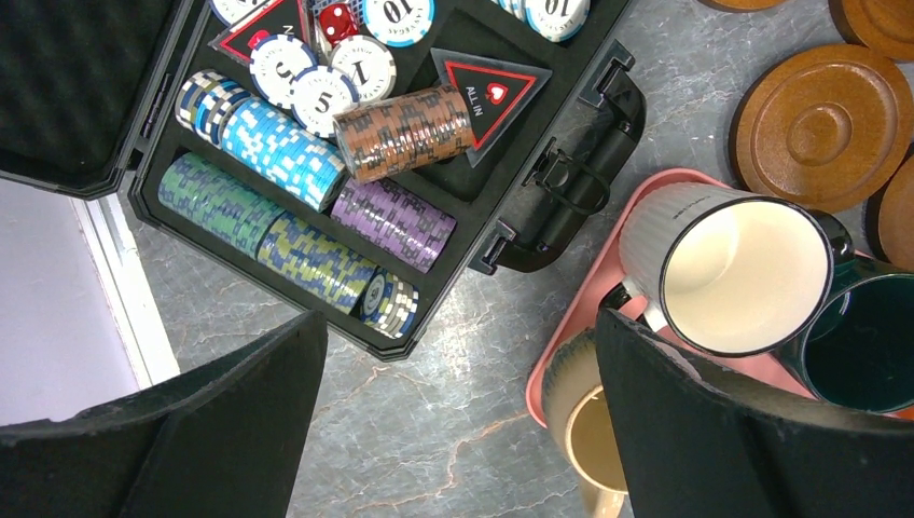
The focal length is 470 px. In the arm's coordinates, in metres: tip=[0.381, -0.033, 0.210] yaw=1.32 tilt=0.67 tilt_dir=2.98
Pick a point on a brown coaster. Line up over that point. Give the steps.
Brown coaster: pixel (824, 121)
Where the gripper would land: (477, 240)
Error right in the picture ≈ 0.228 m
Error up in the picture ≈ 0.072 m
Picture right, in the arm's axes = (cos(yaw), sin(yaw)) = (cos(1.32), sin(1.32)) = (0.248, 0.969)
Picture up, in the arm's axes = (-sin(yaw), cos(yaw)) = (-0.969, 0.248)
Move = error right × picture right + error up × picture up = 0.228 × (0.248, 0.969) + 0.072 × (-0.969, 0.248) = (-0.013, 0.239) m
New position = tip + move = (0.381, -0.033) + (-0.013, 0.239) = (0.368, 0.206) m
Length of the move = √((-0.013)² + 0.239²) = 0.239 m
Lined up before moving (within 0.02 m)? 0.239 ≥ 0.02, so no
